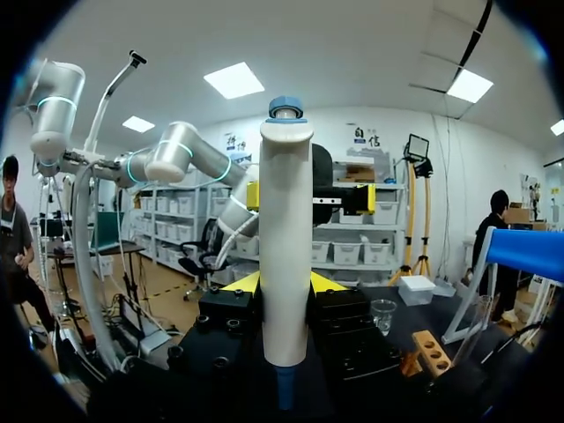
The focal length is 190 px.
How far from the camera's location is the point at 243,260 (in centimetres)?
243.7

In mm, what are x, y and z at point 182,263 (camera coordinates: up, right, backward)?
(-623, -1104, -1708)

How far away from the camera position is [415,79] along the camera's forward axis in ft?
4.63

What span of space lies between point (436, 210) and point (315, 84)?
7.527 feet

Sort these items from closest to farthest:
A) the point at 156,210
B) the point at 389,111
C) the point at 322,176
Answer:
the point at 322,176
the point at 389,111
the point at 156,210

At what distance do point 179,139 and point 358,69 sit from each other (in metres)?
2.06

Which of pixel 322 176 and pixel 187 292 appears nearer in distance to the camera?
pixel 322 176

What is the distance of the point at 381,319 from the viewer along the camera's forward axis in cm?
31.7

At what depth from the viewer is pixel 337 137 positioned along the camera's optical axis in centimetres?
236.4

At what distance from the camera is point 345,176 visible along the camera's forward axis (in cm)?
210.1

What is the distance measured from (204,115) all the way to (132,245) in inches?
101.26

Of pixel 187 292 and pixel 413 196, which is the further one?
pixel 187 292

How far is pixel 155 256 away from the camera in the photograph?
264.3 centimetres

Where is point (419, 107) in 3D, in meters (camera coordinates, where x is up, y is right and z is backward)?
(1.446, 1.950, -1.914)

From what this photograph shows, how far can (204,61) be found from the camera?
1469 millimetres

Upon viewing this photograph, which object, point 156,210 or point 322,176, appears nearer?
point 322,176

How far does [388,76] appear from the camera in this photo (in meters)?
1.53

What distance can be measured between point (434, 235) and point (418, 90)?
192.4 cm

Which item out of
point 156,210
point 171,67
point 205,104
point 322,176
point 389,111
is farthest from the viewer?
point 156,210

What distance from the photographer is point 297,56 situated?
149.8 cm

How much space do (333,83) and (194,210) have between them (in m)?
2.52

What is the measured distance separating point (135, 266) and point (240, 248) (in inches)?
80.83

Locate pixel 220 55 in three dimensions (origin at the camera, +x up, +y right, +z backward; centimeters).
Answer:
(162.0, -70.3, -143.3)
